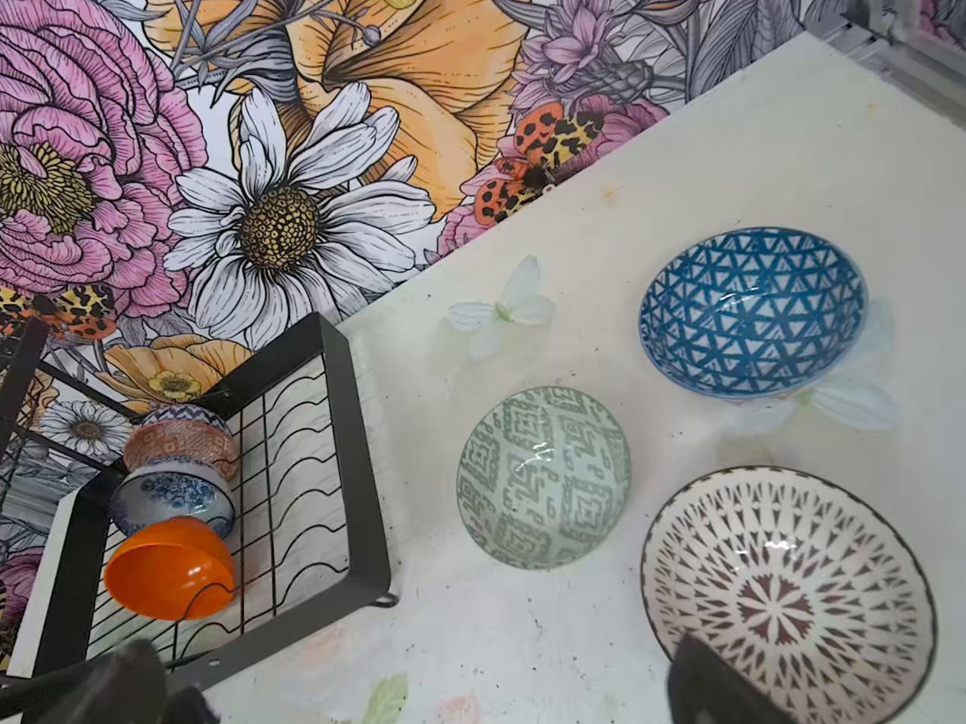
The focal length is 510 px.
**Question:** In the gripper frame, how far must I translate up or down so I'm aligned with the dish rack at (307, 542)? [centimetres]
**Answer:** 25.8 cm down

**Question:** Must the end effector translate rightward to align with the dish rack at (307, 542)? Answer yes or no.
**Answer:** no

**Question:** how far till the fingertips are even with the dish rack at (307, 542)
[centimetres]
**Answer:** roughly 29.3 cm

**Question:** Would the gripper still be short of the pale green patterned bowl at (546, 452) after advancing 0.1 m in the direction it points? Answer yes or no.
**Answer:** yes

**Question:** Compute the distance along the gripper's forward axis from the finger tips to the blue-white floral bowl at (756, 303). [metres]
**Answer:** roughly 0.276 m

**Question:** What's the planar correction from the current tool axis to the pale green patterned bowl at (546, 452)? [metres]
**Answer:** 0.101 m to the right / 0.147 m down

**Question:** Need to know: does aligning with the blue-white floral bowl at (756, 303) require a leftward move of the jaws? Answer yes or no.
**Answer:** no

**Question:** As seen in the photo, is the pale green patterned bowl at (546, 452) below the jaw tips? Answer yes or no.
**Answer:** no

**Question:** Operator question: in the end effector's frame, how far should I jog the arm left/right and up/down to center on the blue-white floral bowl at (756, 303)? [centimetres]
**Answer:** 23.4 cm to the right / 3.4 cm down

